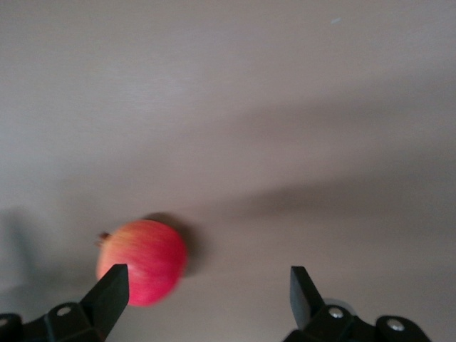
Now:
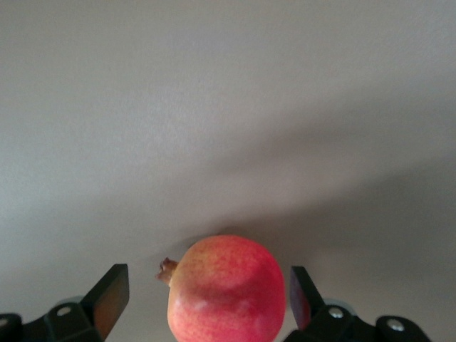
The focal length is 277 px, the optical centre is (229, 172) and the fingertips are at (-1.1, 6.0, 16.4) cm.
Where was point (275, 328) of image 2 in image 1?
[169, 286]
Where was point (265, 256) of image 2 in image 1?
[169, 238]
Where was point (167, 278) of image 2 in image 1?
[99, 245]
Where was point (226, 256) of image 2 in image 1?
[140, 236]
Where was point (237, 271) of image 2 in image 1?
[145, 246]
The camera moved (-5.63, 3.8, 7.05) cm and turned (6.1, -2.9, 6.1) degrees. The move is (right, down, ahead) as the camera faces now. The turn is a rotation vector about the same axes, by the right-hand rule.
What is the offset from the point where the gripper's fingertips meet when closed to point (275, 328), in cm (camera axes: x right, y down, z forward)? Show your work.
In image 1: (169, 286)
Lens distortion: small
Corrected for the turn = (169, 286) rotated by (-6.1, 2.9, -6.1) degrees = (195, 326)
Shift in x = 195 - 275 = -80 px
Pixels from centre = 195 - 229 = -34 px
Depth = (focal length * move right - pixels from centre * move ahead) / shift = (277 * (-5.63) - (-34) * 7.05) / (-80) = (-1559.51 - (-239.7)) / (-80) = -1319.81 / (-80) = 16.5 cm
Right of the camera = (x - centre x) * depth / focal length = (275 - 229) * 16.5 / 277 = 2.7 cm
Down from the camera = (y - centre y) * depth / focal length = (328 - 172) * 16.5 / 277 = 9.3 cm
Offset = (right, down, depth) - fingertips = (2.7, 9.3, 16.5) - (-1.1, 6.0, 16.4) = (3.8, 3.3, 0.1) cm
Would closing now pinch that exact spot? no
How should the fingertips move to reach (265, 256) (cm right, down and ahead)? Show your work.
In image 1: (169, 238)
Lens distortion: small
Corrected for the turn = (169, 238) rotated by (-6.1, 2.9, -6.1) degrees = (191, 275)
Shift in x = 191 - 265 = -74 px
Pixels from centre = 191 - 229 = -38 px
Depth = (focal length * move right - pixels from centre * move ahead) / shift = (277 * (-5.63) - (-38) * 7.05) / (-74) = (-1559.51 - (-267.9)) / (-74) = -1291.61 / (-74) = 17.5 cm
Right of the camera = (x - centre x) * depth / focal length = (265 - 229) * 17.5 / 277 = 2.3 cm
Down from the camera = (y - centre y) * depth / focal length = (256 - 172) * 17.5 / 277 = 5.3 cm
Offset = (right, down, depth) - fingertips = (2.3, 5.3, 17.5) - (-1.1, 6.0, 16.4) = (3.4, -0.7, 1.1) cm
Would closing now pinch that exact spot? maybe
